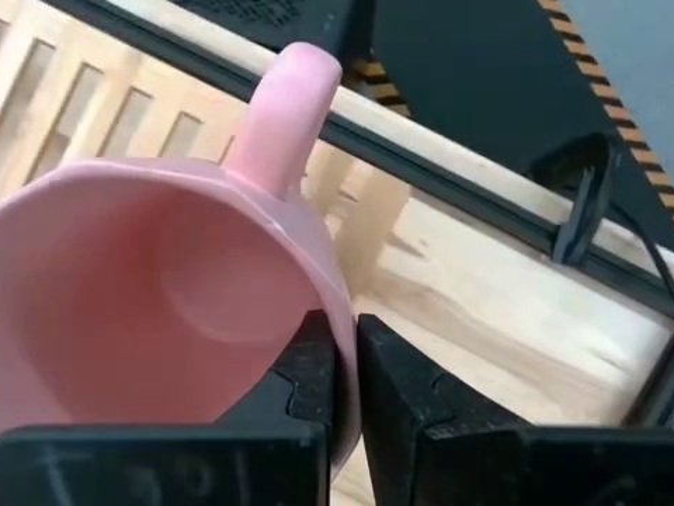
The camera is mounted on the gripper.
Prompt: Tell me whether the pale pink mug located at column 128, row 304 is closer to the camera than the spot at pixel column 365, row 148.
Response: Yes

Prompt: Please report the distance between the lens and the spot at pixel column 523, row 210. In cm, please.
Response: About 36.4 cm.

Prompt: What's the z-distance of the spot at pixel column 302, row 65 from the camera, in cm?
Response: Roughly 10.7 cm.

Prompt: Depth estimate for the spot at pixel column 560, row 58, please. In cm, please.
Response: I'd estimate 122.5 cm.

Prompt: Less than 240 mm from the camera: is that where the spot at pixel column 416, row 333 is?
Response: No

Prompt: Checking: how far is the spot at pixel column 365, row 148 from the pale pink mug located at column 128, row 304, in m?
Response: Approximately 0.269 m.

